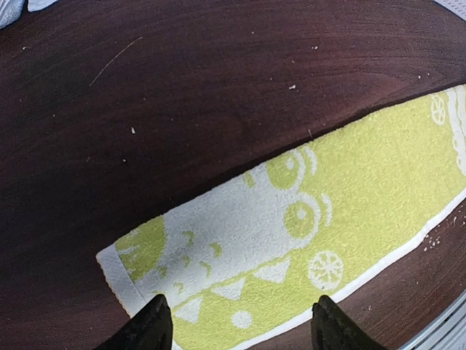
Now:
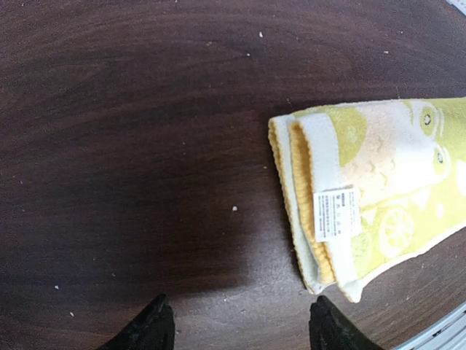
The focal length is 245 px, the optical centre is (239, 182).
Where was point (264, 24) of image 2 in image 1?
[135, 115]
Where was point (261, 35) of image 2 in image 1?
[133, 131]
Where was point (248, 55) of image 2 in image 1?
[124, 160]
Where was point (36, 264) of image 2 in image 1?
out of view
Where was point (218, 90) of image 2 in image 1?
[105, 208]
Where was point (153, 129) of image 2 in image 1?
[68, 253]
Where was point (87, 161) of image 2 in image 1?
[35, 282]
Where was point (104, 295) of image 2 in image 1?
out of view
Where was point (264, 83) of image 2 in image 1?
[144, 188]
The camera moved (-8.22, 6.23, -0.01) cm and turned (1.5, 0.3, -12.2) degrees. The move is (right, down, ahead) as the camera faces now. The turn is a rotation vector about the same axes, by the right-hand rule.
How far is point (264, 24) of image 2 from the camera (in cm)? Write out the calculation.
In image 1: (135, 115)
Lens distortion: too large to triangulate
Depth by eye ≈ 16.0 cm
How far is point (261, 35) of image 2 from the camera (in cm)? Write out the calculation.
In image 1: (133, 131)
Lens distortion: too large to triangulate
Depth by eye ≈ 15.9 cm
